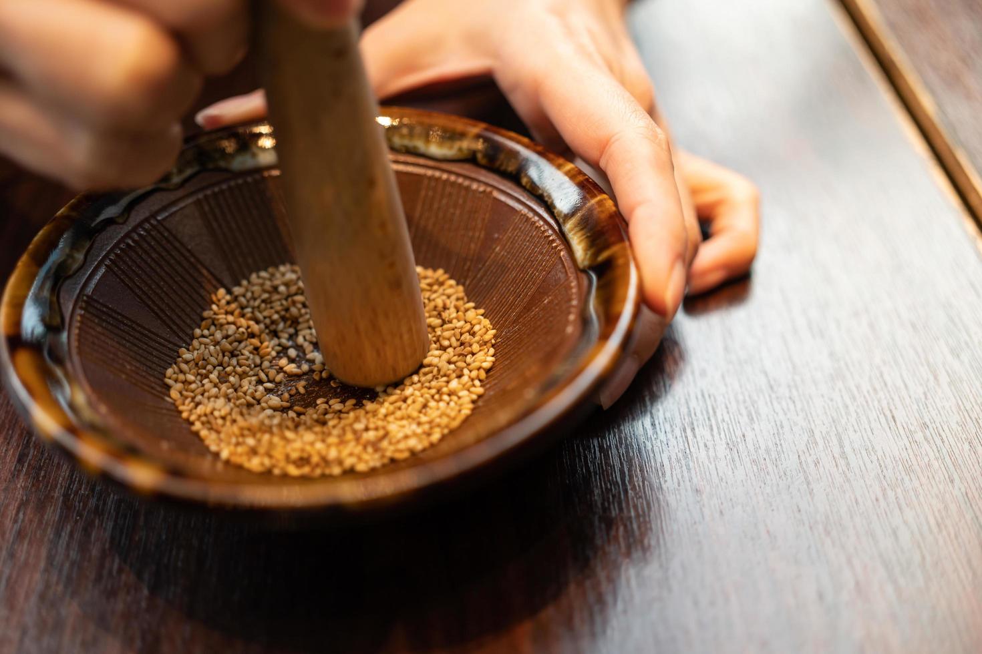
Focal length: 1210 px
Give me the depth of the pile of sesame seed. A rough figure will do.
312 millimeters
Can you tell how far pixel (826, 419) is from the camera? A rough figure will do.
312 millimeters
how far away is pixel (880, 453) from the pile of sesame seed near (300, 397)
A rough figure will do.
147 millimeters
